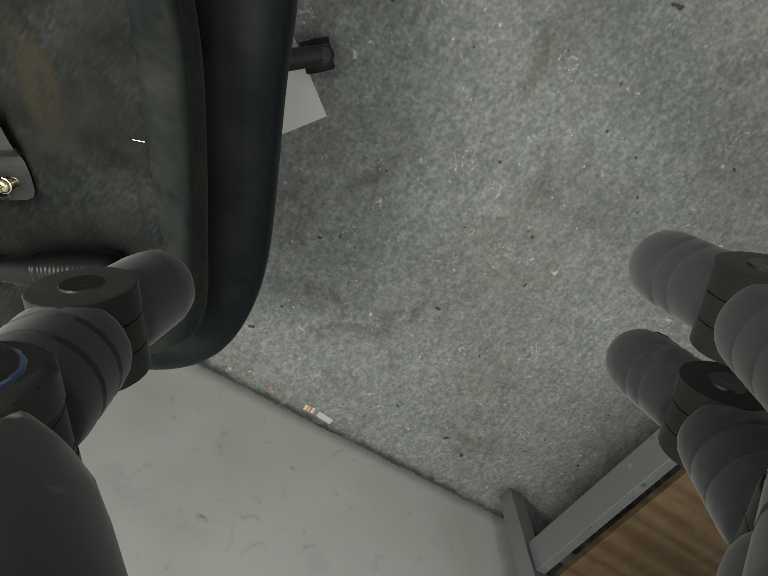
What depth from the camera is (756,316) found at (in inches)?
4.04

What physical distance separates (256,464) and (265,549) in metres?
0.176

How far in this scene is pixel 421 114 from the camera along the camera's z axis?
946mm

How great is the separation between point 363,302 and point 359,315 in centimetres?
3.2

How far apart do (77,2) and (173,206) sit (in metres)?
0.149

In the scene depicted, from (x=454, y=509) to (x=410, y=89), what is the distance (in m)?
0.978

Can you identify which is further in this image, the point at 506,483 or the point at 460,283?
the point at 506,483

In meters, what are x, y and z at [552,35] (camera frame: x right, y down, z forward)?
(0.285, -0.426, 0.892)

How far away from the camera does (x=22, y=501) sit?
0.211ft

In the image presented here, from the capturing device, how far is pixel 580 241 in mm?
1055

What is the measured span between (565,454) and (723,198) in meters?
0.679

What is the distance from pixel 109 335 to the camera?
4.50 inches

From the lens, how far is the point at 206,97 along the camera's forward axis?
468 millimetres

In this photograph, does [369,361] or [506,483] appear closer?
[369,361]

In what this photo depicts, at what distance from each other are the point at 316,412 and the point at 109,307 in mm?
1158

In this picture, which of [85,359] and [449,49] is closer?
[85,359]

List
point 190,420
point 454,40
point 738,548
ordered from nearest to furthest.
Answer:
1. point 738,548
2. point 454,40
3. point 190,420

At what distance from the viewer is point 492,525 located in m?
1.341

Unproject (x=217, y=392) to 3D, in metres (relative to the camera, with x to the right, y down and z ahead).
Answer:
(-0.359, 0.226, 1.140)

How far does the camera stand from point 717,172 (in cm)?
99.6

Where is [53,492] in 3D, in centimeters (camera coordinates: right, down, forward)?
(-4.3, 2.6, 6.8)

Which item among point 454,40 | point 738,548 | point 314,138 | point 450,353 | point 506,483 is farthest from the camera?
point 506,483

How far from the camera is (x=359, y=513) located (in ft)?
3.627
